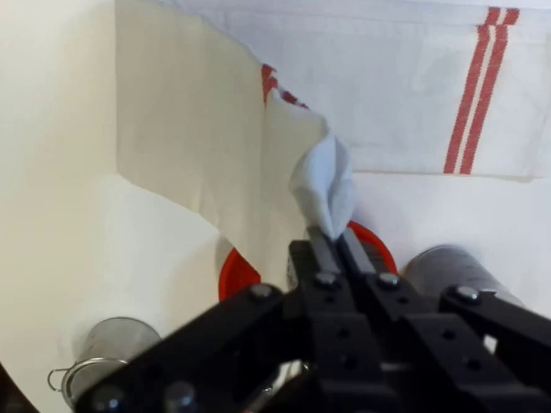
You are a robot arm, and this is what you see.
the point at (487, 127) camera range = 42.0 cm.
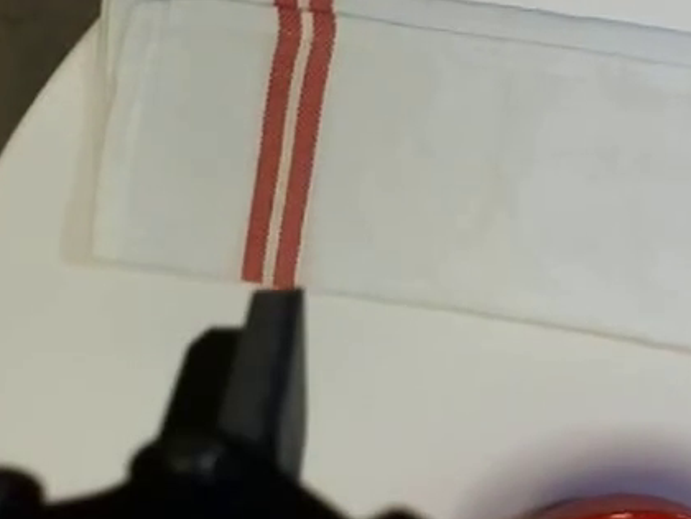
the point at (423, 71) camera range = 50.4 cm.
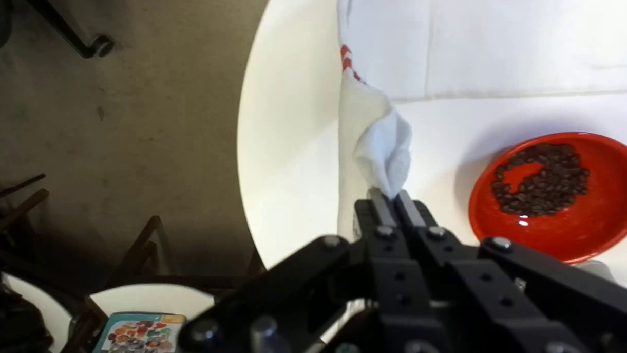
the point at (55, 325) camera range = 135.2 cm.
